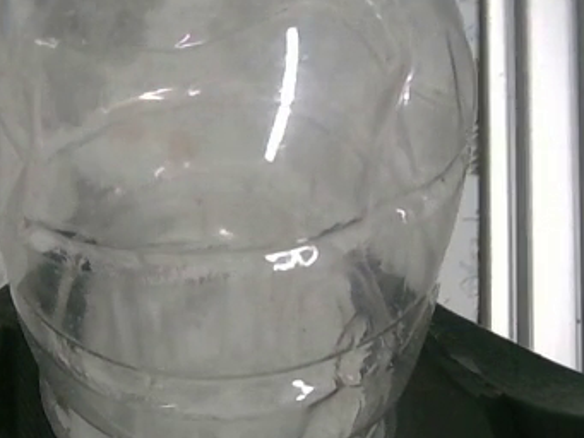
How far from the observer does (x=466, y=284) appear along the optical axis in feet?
1.04

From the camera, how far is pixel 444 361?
3.54 inches

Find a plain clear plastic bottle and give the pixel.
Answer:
[220,197]

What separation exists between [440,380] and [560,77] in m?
0.27

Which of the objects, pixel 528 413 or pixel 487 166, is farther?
pixel 487 166

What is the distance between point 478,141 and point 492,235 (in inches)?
1.72

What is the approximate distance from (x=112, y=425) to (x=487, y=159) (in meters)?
0.27

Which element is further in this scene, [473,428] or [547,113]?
[547,113]

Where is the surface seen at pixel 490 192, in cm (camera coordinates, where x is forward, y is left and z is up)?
(32.0, -9.0, 1.3)

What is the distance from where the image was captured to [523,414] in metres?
0.07

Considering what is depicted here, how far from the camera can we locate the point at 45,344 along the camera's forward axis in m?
0.11

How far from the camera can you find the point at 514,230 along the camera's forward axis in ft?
1.05

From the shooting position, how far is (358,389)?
3.29 inches

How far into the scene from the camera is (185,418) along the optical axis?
7.6 centimetres

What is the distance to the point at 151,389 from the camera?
78 mm

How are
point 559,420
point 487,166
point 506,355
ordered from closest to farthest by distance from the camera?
point 559,420 < point 506,355 < point 487,166

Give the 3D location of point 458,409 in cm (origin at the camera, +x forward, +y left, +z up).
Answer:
(8.4, -2.0, -2.3)
